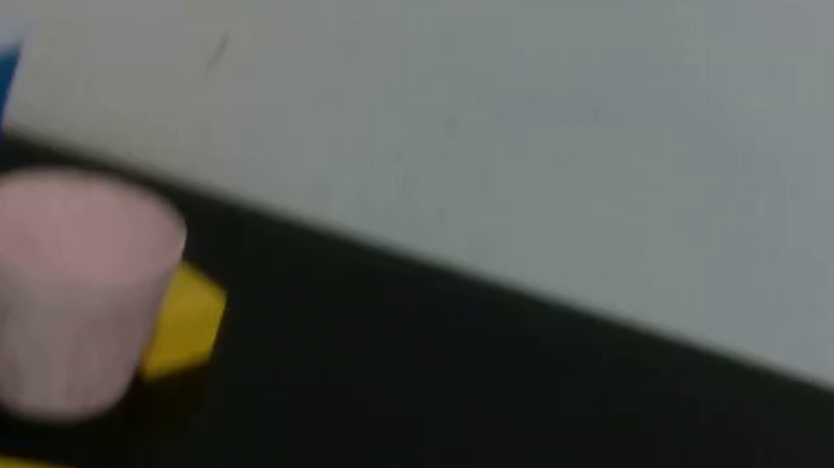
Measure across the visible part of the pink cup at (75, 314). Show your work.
Physical size ≈ 10.9 cm
Endpoints: (75, 170), (75, 417)
Size in pixels = 417 - 170 = 247 px
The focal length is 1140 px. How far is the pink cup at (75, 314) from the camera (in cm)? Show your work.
Distance = focal length · physical size / size in pixels = 1140 · 10.9 / 247 = 50.3 cm
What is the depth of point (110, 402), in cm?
50.6
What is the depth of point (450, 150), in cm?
67.9
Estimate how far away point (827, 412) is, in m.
0.705
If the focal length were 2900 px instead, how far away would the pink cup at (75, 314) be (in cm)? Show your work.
Distance = focal length · physical size / size in pixels = 2900 · 10.9 / 247 = 128.0 cm
